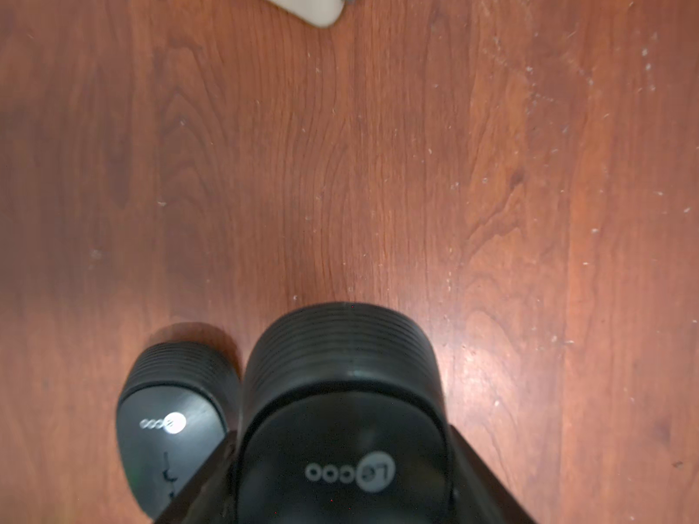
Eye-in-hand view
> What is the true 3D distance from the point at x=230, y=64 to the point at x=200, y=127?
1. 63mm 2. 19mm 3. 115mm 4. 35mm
4
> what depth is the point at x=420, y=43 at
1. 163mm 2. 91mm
1
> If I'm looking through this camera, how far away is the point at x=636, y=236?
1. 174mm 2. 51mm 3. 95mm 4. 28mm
1
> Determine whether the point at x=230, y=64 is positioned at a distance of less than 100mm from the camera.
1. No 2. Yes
1
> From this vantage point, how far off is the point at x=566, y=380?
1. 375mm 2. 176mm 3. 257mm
2
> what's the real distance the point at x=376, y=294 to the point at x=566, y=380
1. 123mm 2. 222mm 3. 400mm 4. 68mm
1
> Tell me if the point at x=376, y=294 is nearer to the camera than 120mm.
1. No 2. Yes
1
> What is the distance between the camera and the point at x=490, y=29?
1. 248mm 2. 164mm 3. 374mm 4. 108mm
2
